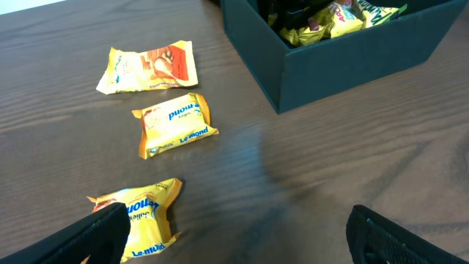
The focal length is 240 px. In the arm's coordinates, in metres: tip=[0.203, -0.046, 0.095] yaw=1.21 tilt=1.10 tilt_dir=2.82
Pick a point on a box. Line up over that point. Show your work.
Box: pixel (303, 73)
Where the gripper would land: (245, 261)
Error right in the picture ≈ 0.059 m
Error up in the picture ≈ 0.149 m
Picture right, in the arm's axes = (cos(yaw), sin(yaw)) = (cos(1.21), sin(1.21)) = (0.353, 0.936)
Picture up, in the arm's axes = (-sin(yaw), cos(yaw)) = (-0.936, 0.353)
Move = error right × picture right + error up × picture up = 0.059 × (0.353, 0.936) + 0.149 × (-0.936, 0.353) = (-0.119, 0.108) m
New position = tip + move = (0.203, -0.046) + (-0.119, 0.108) = (0.084, 0.062) m
Distance to move = √((-0.119)² + 0.108²) = 0.161 m
Lined up to begin with (within 0.02 m)? 0.161 ≥ 0.02, so no
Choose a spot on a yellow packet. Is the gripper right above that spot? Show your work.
Yellow packet: pixel (174, 120)
Where the gripper would land: (245, 261)
Error right in the picture ≈ -0.068 m
Error up in the picture ≈ 0.122 m
Picture right, in the arm's axes = (cos(yaw), sin(yaw)) = (cos(1.21), sin(1.21)) = (0.353, 0.936)
Picture up, in the arm's axes = (-sin(yaw), cos(yaw)) = (-0.936, 0.353)
Move = error right × picture right + error up × picture up = -0.068 × (0.353, 0.936) + 0.122 × (-0.936, 0.353) = (-0.138, -0.021) m
New position = tip + move = (0.203, -0.046) + (-0.138, -0.021) = (0.065, -0.067) m
Distance to move = √((-0.138)² + (-0.021)²) = 0.140 m
Lined up (within 0.02 m)? 0.140 ≥ 0.02, so no
